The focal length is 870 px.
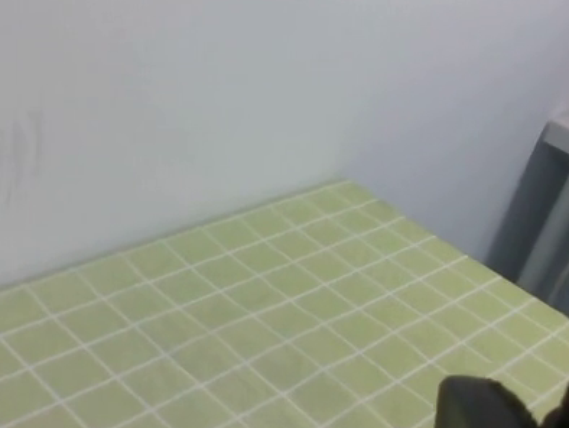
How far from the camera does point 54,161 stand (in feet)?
2.145

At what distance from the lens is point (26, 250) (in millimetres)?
678

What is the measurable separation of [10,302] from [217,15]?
27.9cm

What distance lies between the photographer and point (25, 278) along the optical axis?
0.691 m

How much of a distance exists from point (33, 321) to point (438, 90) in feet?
1.882

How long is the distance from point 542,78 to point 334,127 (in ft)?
1.416

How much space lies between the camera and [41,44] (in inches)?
23.38

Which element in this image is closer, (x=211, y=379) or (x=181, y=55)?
(x=211, y=379)

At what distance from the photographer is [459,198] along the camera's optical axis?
1226 millimetres

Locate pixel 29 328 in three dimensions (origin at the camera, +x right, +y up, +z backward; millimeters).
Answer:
(-189, -85, -635)

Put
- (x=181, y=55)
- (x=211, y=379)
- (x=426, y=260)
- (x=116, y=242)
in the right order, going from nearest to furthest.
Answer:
1. (x=211, y=379)
2. (x=181, y=55)
3. (x=116, y=242)
4. (x=426, y=260)

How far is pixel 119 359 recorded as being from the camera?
2.074 feet

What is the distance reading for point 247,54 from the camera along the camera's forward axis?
0.754 meters

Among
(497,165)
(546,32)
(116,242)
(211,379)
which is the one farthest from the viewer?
(497,165)

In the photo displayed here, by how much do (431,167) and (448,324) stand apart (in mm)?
380

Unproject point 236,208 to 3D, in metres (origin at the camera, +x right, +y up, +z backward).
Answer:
(-0.047, 0.005, -0.856)

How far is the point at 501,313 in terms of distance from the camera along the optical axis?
31.77 inches

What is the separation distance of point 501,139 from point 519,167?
107 millimetres

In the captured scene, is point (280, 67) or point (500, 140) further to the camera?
point (500, 140)

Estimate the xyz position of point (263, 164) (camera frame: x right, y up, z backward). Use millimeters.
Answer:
(-20, 49, -853)

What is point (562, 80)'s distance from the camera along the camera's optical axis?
1.269m

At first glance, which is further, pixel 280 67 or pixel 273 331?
pixel 280 67

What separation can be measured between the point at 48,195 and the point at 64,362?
0.134m
